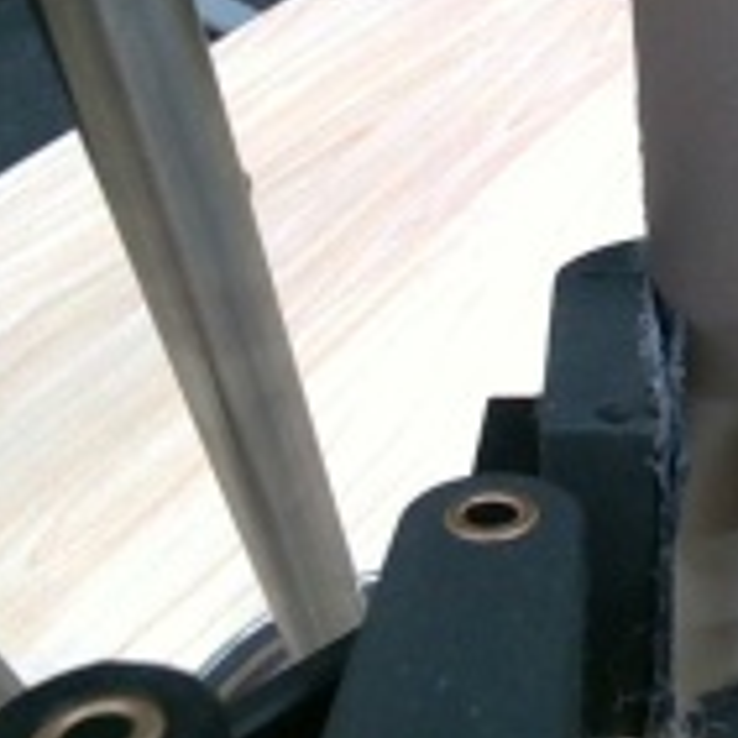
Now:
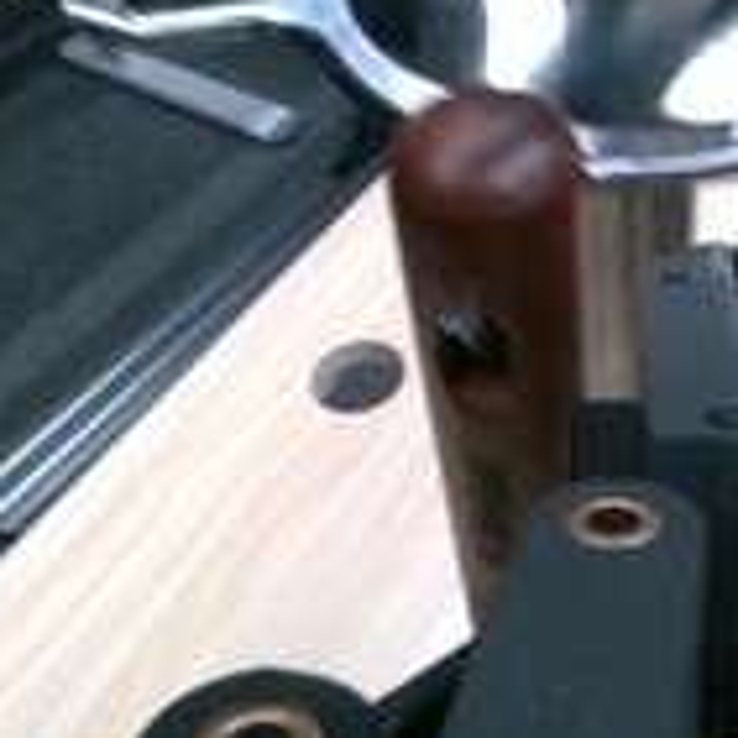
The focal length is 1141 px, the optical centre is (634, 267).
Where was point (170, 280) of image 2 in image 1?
hidden
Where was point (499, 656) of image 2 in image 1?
on the gripper
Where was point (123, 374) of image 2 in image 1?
hidden
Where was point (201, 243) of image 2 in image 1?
hidden
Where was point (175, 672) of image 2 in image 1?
out of view
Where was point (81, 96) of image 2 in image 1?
out of view
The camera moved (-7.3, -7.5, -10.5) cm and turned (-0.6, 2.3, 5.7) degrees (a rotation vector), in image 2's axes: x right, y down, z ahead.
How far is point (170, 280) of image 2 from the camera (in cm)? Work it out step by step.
Match in image 1: hidden, so can't triangulate
Depth ≈ 160.9 cm
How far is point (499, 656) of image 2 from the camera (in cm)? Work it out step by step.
Match in image 1: it moves with the camera, so can't triangulate
Depth ≈ 6.0 cm
